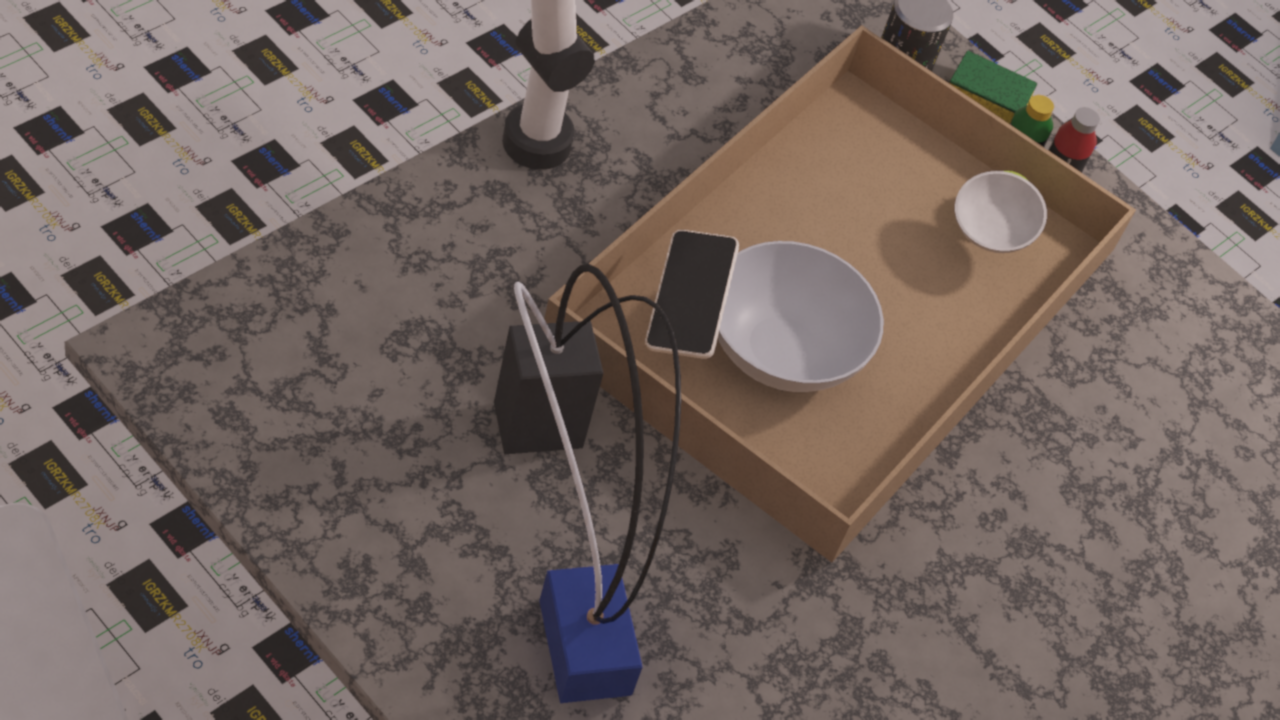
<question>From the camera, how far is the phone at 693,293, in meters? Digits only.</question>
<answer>2.28</answer>
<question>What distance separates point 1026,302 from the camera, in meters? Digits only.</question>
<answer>2.45</answer>
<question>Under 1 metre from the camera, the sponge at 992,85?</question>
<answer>No.</answer>
